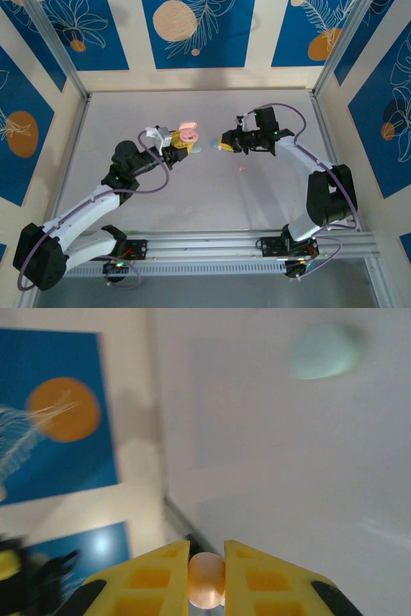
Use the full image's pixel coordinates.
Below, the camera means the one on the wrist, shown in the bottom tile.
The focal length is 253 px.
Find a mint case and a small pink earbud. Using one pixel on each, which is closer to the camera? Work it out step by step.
Mint case: pixel (321, 351), depth: about 20.2 cm
Small pink earbud: pixel (206, 582), depth: about 7.8 cm
Comparison: 7.8 < 20.2
Answer: small pink earbud
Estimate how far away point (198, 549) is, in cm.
59.2
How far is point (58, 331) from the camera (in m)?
0.603
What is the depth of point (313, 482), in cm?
26.3
